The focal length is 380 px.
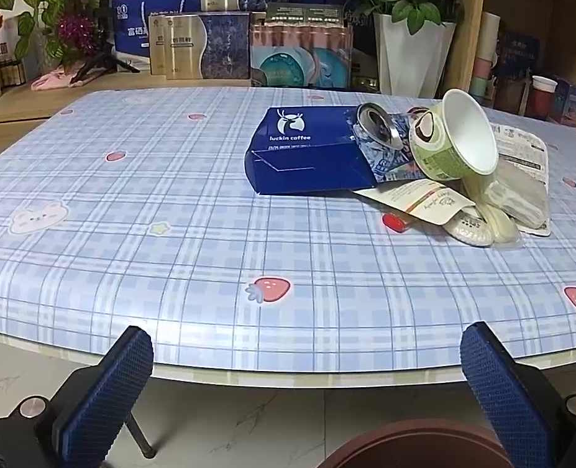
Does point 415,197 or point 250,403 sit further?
point 250,403

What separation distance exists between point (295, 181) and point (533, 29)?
3.393 ft

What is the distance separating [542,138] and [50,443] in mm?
776

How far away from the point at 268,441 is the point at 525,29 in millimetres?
1247

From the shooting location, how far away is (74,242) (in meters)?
0.292

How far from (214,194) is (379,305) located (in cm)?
19.3

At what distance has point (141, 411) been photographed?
65.2 centimetres

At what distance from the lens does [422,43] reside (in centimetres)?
65.0

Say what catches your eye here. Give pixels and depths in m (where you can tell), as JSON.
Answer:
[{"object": "blue plaid table", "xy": [182, 289], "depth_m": 0.256}, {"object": "blue Luckin coffee box", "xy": [307, 155], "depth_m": 0.342}, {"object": "tipped green paper cup", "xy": [462, 137]}, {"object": "crushed can", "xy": [378, 127], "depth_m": 0.319}]

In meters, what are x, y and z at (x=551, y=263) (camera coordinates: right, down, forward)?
(0.240, 0.030, 0.289)

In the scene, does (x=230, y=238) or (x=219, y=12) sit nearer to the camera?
(x=230, y=238)

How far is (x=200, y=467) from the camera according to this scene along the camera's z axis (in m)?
0.572

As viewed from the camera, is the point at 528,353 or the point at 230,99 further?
the point at 230,99

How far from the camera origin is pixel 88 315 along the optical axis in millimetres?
240

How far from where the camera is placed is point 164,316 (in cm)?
24.2

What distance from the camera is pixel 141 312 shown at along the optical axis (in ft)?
0.794

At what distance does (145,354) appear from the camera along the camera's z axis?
0.350 feet

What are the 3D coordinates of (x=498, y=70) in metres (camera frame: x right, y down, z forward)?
(0.587, -0.453, 0.880)
